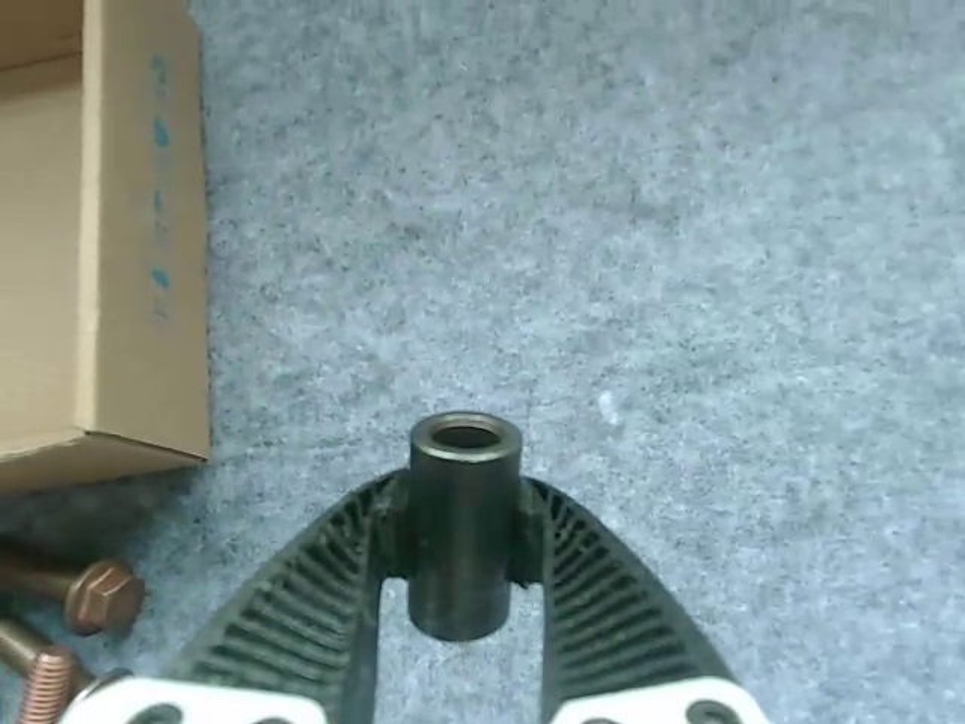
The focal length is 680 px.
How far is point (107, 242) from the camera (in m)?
0.161
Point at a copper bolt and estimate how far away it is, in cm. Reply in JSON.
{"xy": [49, 685], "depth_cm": 17.1}
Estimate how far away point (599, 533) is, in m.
0.107
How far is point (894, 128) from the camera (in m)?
0.201
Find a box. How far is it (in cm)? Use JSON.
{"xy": [101, 169], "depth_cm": 16.2}
